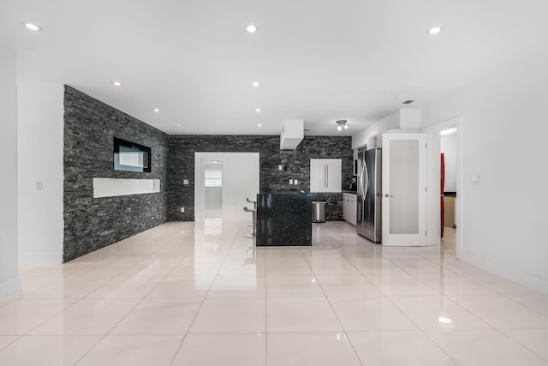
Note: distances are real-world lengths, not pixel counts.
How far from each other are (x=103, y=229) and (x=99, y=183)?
813 millimetres

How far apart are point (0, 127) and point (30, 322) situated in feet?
6.56

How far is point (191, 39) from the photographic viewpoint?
2854 millimetres

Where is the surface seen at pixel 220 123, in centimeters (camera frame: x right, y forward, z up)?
(-131, 709, 144)

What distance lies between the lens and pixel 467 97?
4238 mm

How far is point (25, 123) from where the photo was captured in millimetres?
4254

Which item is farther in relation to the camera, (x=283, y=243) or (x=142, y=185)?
(x=142, y=185)

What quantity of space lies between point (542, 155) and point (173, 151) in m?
8.11

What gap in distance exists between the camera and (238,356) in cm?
194

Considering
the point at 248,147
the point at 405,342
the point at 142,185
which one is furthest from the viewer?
the point at 248,147

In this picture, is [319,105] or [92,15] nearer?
[92,15]

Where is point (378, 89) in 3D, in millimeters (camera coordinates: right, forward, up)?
(1590, 4402, 1415)

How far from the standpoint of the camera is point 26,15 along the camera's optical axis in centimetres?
246

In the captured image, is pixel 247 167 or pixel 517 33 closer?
pixel 517 33

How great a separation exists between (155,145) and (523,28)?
736 cm

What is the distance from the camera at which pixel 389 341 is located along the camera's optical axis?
6.94 ft

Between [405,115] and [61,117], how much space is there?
5.80 metres

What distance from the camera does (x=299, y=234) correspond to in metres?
5.39

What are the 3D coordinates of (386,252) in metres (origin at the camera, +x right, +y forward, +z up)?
(1.91, 4.91, -1.17)

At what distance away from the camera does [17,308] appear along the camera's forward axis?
2.70m

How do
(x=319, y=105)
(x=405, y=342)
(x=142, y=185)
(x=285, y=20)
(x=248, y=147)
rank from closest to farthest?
(x=405, y=342) < (x=285, y=20) < (x=319, y=105) < (x=142, y=185) < (x=248, y=147)

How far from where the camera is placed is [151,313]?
2584 mm

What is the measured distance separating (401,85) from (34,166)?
5.46 metres
